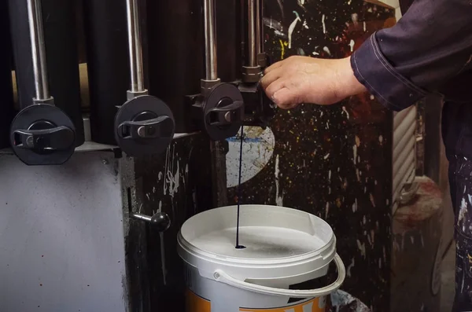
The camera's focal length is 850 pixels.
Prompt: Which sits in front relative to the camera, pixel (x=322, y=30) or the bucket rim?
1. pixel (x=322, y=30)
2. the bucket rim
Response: 2. the bucket rim

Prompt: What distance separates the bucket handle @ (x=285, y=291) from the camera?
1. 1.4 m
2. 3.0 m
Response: 1. 1.4 m

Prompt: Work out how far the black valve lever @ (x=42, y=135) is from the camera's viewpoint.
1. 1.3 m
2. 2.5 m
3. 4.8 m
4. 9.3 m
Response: 1. 1.3 m

